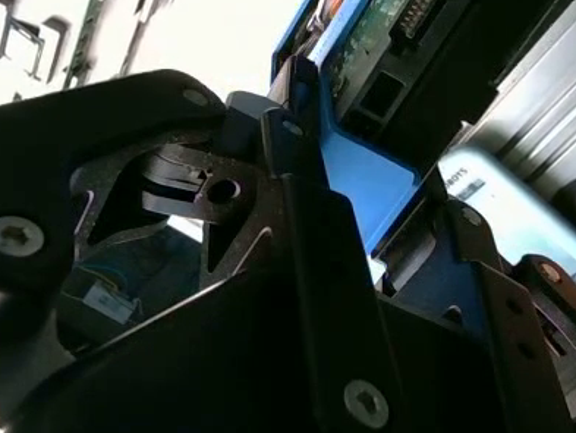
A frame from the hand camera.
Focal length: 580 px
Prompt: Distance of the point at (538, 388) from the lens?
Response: Somewhere near 8.4 cm.

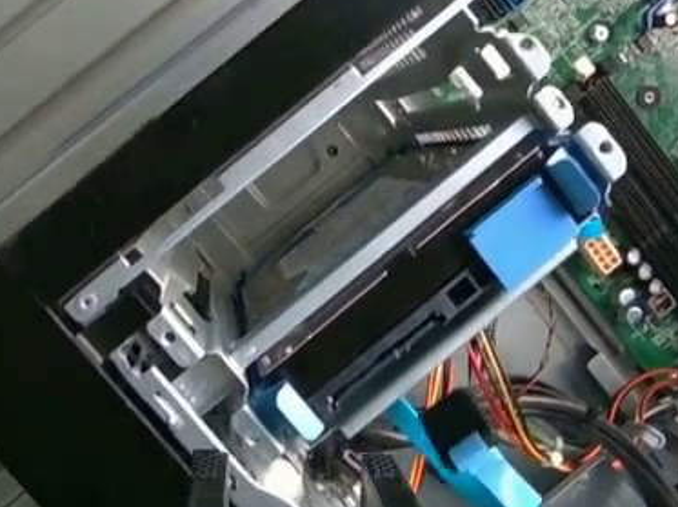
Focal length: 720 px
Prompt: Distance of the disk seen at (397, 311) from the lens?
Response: Somewhere near 20.6 cm.

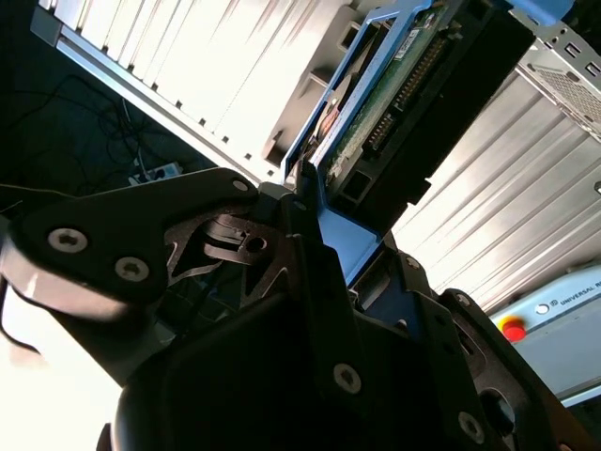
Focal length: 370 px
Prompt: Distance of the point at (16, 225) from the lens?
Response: Somewhere near 6.7 cm.

